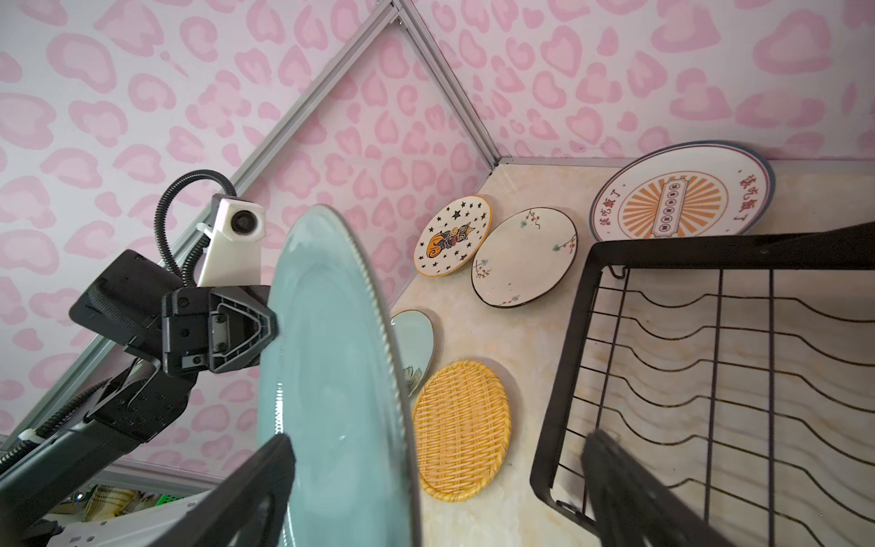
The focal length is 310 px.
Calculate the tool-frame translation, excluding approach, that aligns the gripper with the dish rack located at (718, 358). Right by 0.280m; down by 0.115m
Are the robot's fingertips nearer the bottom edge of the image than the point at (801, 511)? No
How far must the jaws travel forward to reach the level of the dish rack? 0.169m
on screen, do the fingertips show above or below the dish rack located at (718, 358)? Below
